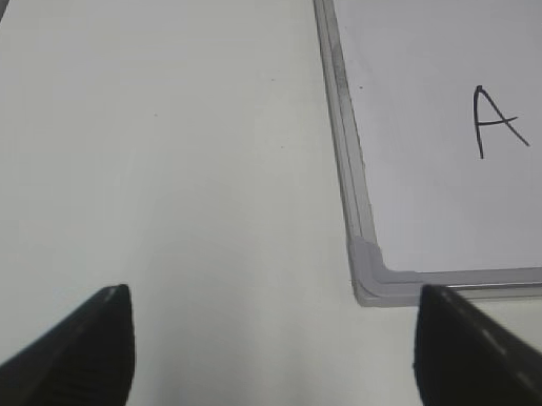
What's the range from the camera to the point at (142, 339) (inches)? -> around 13.9 inches
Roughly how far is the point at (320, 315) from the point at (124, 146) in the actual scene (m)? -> around 0.227 meters
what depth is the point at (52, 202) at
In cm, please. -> around 42.2 centimeters
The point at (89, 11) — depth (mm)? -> around 574 millimeters
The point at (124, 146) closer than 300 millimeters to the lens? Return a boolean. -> false
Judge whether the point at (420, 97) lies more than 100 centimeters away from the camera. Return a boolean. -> false
